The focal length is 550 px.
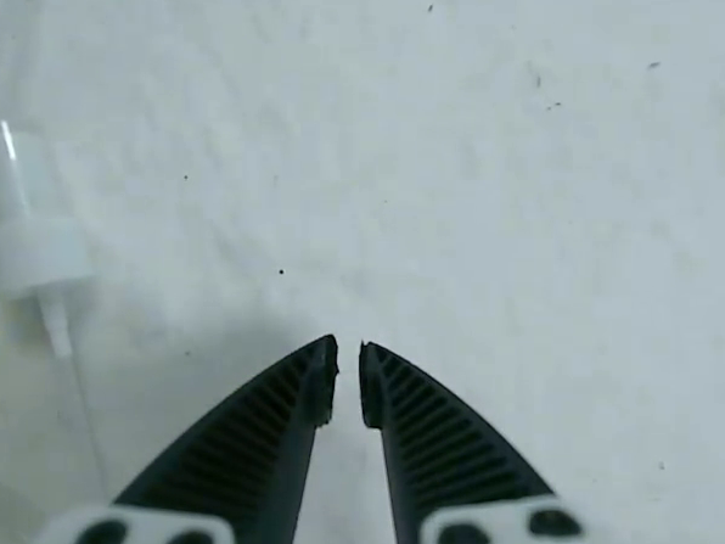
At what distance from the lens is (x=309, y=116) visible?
0.161 meters

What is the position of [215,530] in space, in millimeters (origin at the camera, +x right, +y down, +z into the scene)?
(-20, 35, 75)

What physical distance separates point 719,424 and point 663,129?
9.1 centimetres

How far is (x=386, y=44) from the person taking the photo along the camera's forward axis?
164mm

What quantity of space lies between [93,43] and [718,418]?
215mm

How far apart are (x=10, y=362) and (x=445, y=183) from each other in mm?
134

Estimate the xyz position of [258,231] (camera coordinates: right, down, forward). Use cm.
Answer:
(-3.0, -1.2, 16.0)

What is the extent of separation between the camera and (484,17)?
16.7 centimetres

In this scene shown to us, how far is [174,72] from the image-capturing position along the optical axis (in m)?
0.160

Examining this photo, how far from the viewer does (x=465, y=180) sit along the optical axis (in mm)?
163

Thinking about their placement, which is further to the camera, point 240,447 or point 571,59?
point 571,59

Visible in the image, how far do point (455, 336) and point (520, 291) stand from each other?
0.024 m

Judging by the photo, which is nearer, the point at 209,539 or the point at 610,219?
the point at 209,539

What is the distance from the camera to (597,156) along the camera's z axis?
167mm

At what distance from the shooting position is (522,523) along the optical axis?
76 millimetres

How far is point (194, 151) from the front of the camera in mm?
159

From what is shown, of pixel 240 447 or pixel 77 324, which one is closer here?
pixel 240 447

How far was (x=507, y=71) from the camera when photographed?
6.55 inches

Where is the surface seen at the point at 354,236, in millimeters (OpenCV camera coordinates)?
(-2, -10, 161)

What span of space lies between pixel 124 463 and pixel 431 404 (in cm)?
9.7

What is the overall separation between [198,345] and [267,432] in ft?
0.209
